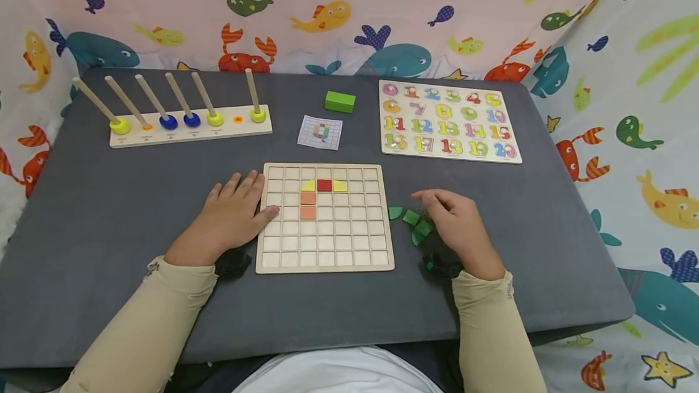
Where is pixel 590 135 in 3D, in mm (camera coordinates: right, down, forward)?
(479, -136, 611)

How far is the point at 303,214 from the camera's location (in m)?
0.53

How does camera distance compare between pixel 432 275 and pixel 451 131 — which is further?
pixel 451 131

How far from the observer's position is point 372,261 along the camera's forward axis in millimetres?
503

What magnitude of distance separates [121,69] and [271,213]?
54.7cm

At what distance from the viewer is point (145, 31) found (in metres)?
0.57

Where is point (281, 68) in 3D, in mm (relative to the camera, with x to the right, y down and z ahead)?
(-156, -326, 681)

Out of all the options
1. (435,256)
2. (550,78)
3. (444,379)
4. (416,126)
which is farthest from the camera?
(550,78)

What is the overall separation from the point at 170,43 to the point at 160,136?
0.741 feet

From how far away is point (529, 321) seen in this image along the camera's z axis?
0.51 m

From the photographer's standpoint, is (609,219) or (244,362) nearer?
(244,362)

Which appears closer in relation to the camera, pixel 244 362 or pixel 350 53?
pixel 244 362

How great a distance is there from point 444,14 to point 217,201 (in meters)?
0.57

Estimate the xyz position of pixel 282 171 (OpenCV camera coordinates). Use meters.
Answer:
(-0.125, -0.053, 0.563)

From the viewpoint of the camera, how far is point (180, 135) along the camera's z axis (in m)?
0.57

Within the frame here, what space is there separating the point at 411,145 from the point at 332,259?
0.31 metres

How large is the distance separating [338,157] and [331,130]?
0.241 feet

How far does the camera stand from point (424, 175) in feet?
1.95

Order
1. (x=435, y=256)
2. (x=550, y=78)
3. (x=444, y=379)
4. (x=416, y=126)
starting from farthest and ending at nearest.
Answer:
(x=550, y=78) > (x=416, y=126) > (x=444, y=379) > (x=435, y=256)

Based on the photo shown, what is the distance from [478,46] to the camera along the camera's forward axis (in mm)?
669

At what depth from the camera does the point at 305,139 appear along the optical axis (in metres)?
0.61

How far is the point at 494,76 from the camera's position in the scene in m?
0.76

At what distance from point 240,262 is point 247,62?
1.606 feet
